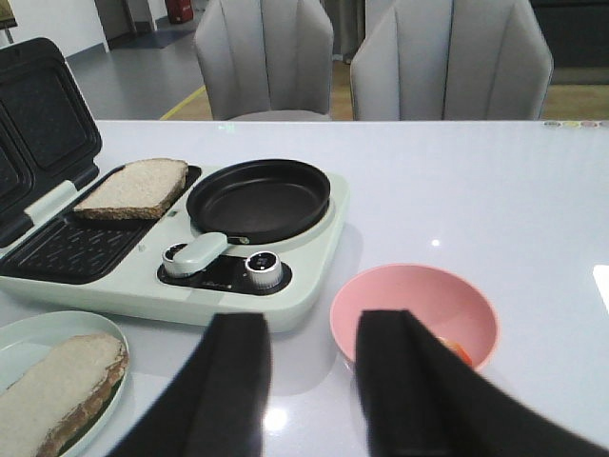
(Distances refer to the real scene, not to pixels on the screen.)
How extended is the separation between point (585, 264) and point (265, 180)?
0.37 meters

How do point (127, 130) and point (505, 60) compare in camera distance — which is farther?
point (505, 60)

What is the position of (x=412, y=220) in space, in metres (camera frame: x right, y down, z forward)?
(0.141, 0.004, 0.597)

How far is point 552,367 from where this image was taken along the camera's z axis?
1.301 ft

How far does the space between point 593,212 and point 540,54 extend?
63.4cm

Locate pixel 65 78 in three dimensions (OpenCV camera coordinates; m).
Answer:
(-0.308, -0.180, 0.615)

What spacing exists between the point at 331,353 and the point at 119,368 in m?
0.18

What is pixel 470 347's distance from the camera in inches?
15.11

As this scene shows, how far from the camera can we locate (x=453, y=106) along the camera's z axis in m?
1.26

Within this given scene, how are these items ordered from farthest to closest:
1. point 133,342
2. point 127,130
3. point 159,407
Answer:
point 127,130 → point 133,342 → point 159,407

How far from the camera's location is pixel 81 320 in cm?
47.1

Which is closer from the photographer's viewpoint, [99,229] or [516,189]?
[99,229]

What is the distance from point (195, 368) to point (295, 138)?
776 mm

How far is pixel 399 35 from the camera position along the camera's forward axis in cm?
122.6

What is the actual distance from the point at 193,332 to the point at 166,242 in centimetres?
10.1

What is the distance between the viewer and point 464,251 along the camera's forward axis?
535 millimetres

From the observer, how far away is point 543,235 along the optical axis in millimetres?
548

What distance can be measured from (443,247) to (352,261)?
0.355 feet

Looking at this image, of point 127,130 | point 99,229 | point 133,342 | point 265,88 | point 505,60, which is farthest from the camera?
point 265,88

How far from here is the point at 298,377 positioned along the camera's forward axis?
411mm

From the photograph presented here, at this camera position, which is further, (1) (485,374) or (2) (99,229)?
(2) (99,229)

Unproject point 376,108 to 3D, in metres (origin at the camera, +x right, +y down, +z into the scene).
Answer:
(0.198, -0.292, 1.252)

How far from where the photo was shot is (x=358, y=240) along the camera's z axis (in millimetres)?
570
